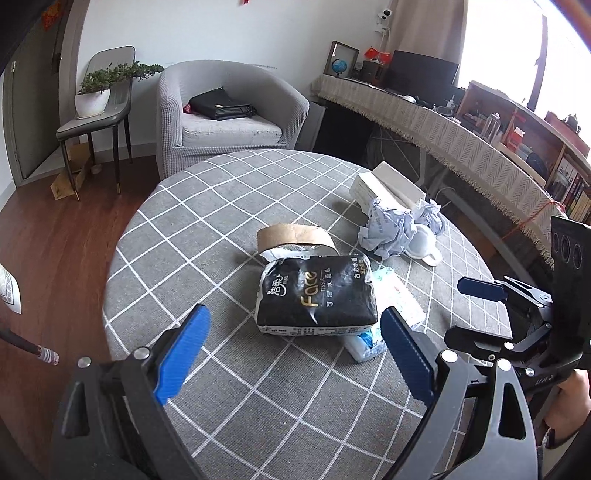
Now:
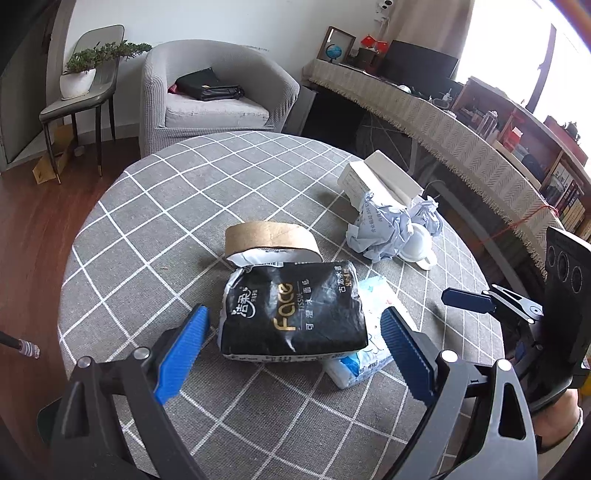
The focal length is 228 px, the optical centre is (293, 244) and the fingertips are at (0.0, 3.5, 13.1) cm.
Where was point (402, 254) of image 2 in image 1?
[408, 252]
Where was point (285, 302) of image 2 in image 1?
[310, 285]
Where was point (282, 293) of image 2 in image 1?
[308, 278]
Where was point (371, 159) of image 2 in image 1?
[378, 169]
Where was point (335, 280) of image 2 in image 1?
[352, 268]
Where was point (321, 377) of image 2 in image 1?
[341, 351]
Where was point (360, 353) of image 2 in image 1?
[373, 328]
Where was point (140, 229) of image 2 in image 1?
[181, 233]
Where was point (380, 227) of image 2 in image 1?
[386, 228]
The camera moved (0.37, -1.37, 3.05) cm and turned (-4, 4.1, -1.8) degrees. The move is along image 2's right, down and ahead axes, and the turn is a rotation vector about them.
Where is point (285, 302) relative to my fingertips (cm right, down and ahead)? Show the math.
In image 1: (310, 285)
Lens distortion: small
With the camera's turn undone = (310, 285) rotated by (4, -4.1, 1.8) degrees = (293, 269)
Parallax in y = 269 − 302 = -33 px
Pixels from centre = 269 − 244 = 25 px
Depth = (focal length × move down − pixels from centre × move ahead) / parallax = (228 × (-1.37) − 25 × 3.05) / (-33) = (-312.36 − 76.25) / (-33) = -388.61 / (-33) = 11.8 cm
Right of the camera = (x − centre x) × depth / focal length = (285 − 293) × 11.8 / 228 = -0.4 cm
Down from the camera = (y − centre y) × depth / focal length = (302 − 244) × 11.8 / 228 = 3.0 cm
Offset = (right, down, depth) − fingertips = (-0.4, 3.0, 11.8) − (0.0, 3.5, 13.1) = (-0.4, -0.5, -1.3) cm
Would the fingertips close on that exact spot? yes
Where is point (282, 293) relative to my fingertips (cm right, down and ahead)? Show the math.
In image 1: (308, 278)
Lens distortion: small
With the camera's turn undone = (308, 278) rotated by (4, -4.1, 1.8) degrees = (291, 262)
Parallax in y = 262 − 293 = -31 px
Pixels from centre = 262 − 244 = 18 px
Depth = (focal length × move down − pixels from centre × move ahead) / parallax = (228 × (-1.37) − 18 × 3.05) / (-31) = (-312.36 − 54.9) / (-31) = -367.26 / (-31) = 11.8 cm
Right of the camera = (x − centre x) × depth / focal length = (282 − 293) × 11.8 / 228 = -0.6 cm
Down from the camera = (y − centre y) × depth / focal length = (293 − 244) × 11.8 / 228 = 2.5 cm
Offset = (right, down, depth) − fingertips = (-0.6, 2.5, 11.8) − (0.0, 3.5, 13.1) = (-0.6, -1.0, -1.3) cm
Would the fingertips close on that exact spot? maybe
